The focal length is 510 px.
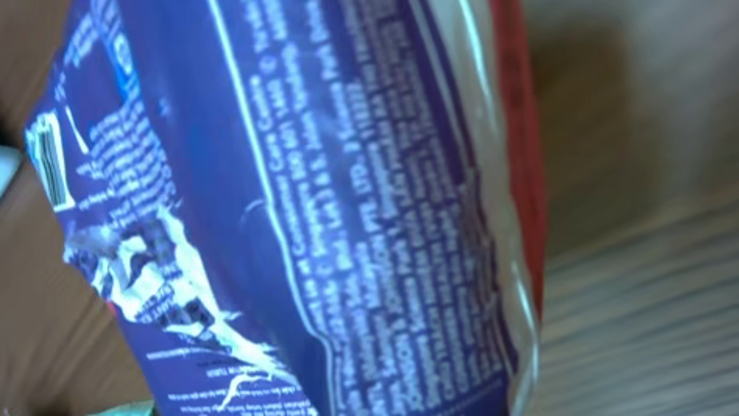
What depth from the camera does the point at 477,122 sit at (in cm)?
6.9

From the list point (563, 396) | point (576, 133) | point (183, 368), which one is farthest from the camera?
point (563, 396)

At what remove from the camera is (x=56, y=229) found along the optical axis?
0.365 metres

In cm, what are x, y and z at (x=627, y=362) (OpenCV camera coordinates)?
(10.4, 6.2, 19.4)

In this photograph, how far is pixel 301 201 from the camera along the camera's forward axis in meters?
0.065

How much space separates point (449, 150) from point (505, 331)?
2.7 centimetres

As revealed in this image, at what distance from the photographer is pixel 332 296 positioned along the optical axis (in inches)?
2.53

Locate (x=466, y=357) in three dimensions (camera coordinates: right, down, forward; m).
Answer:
(0.013, 0.019, 0.064)

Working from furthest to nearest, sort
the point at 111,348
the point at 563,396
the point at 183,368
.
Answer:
the point at 111,348 > the point at 563,396 > the point at 183,368

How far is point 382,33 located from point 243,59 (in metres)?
0.018

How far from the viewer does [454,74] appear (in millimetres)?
67

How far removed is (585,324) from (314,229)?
170 mm

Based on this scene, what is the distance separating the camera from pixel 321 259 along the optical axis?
6.5 cm

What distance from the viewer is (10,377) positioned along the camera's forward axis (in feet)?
1.510

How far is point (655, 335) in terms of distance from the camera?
0.186 metres

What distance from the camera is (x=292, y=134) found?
0.065m

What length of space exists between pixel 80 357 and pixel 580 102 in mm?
394

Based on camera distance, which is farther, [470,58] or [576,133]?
[576,133]

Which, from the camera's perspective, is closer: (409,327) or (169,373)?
(409,327)

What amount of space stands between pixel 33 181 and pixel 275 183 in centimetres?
36.6

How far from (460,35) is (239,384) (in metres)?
0.113

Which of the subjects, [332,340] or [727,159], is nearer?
[332,340]

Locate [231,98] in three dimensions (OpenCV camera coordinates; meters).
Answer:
(-0.018, -0.014, 0.068)
